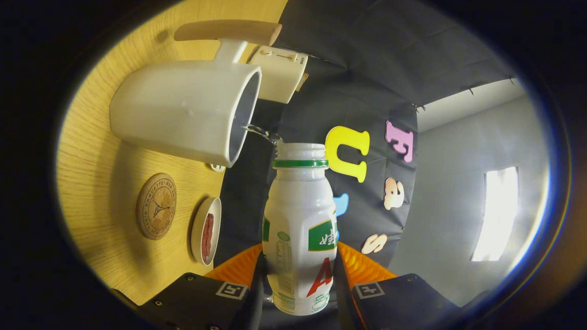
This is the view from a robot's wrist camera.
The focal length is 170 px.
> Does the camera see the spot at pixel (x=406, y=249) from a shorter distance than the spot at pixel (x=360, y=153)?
No.
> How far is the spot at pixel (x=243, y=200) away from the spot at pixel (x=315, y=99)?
About 81.7 cm.
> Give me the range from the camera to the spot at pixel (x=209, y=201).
About 37.4 cm.
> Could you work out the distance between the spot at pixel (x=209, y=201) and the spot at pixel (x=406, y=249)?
About 282.6 cm.
